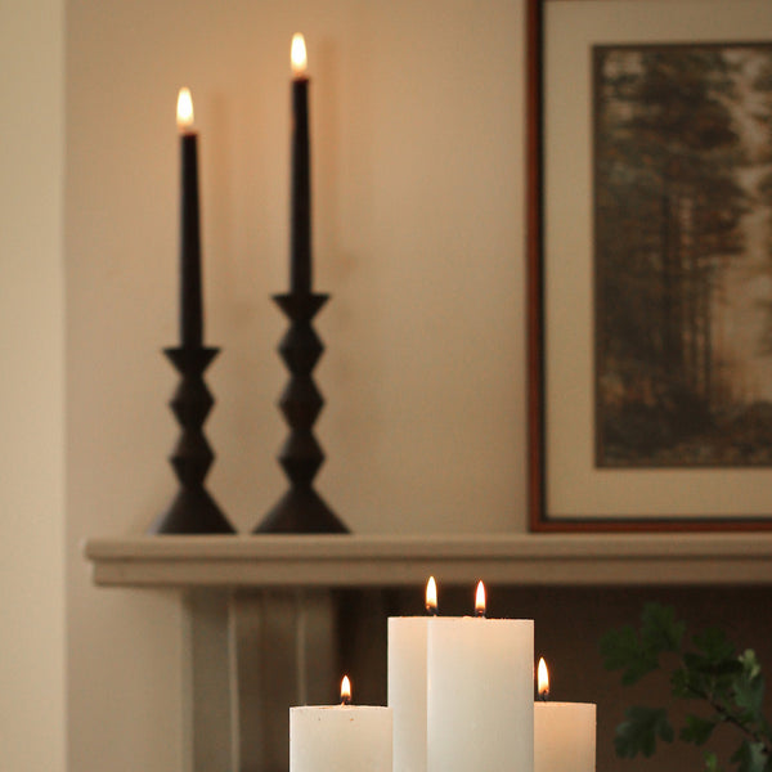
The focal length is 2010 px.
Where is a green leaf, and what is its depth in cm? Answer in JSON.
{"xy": [642, 731], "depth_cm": 151.3}
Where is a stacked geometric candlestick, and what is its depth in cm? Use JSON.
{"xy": [301, 342], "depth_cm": 211.4}
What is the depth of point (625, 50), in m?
2.196
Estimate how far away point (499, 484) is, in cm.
220.9
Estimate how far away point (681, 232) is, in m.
2.174
